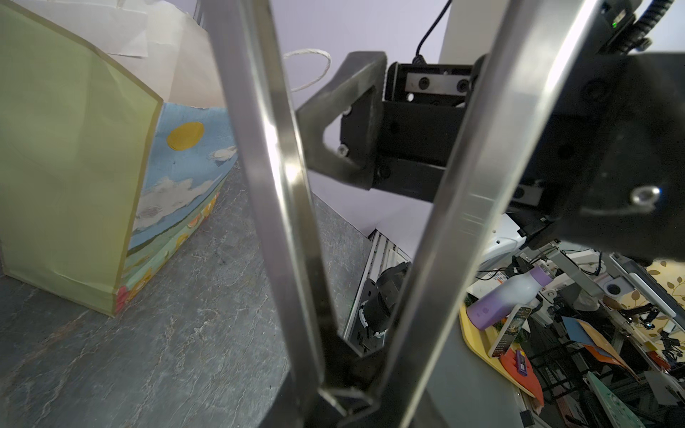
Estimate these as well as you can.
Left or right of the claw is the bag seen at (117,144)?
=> left
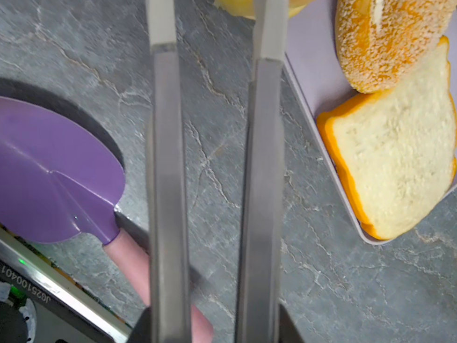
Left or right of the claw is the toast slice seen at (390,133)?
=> right
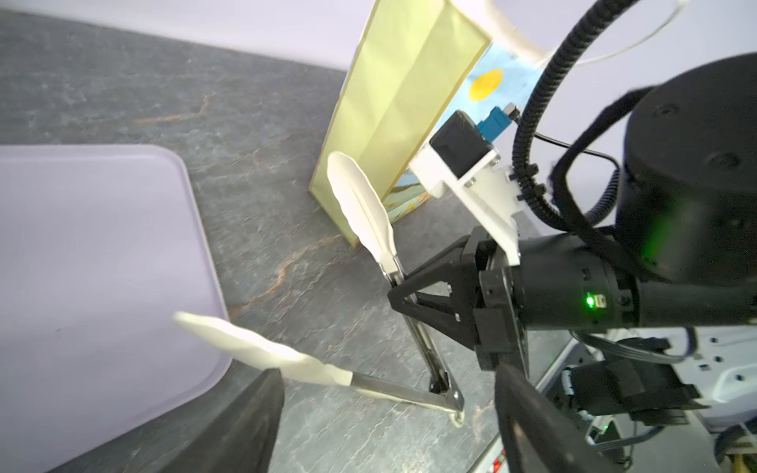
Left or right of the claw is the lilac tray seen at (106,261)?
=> left
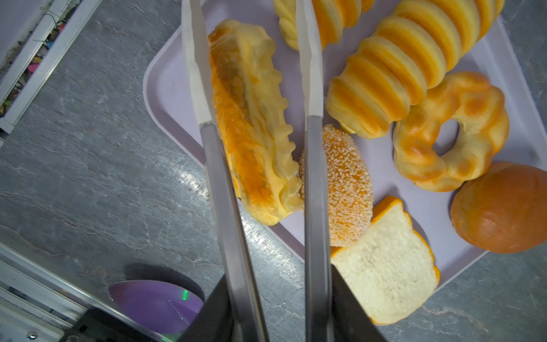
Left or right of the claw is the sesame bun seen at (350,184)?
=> right
